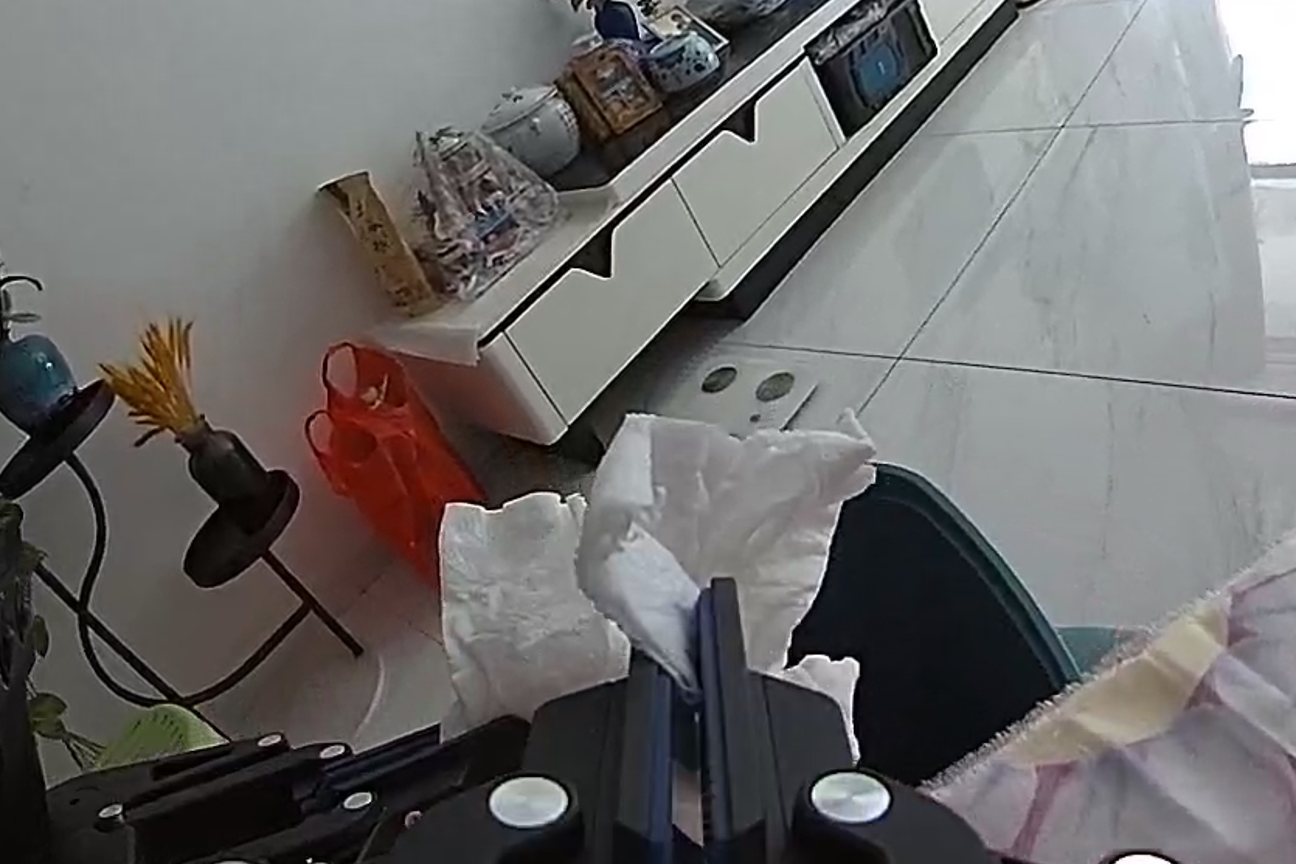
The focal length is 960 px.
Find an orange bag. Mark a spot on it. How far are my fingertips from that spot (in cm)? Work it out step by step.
Where the fingertips would meet: pixel (683, 648), depth ≈ 12.9 cm
Orange bag: pixel (376, 439), depth ≈ 146.7 cm
Forward = object depth - fingertip depth = 146.7 - 12.9 = 133.8 cm
Right of the fingertips ≈ -47.7 cm
Down from the fingertips ≈ 5.0 cm
Straight-line distance = sqrt(forward^2 + right^2 + down^2) = sqrt(133.8^2 + (-47.7)^2 + 5.0^2) = 142.1 cm
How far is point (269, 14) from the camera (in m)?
1.55
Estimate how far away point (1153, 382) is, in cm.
123.6
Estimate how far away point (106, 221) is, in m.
1.41
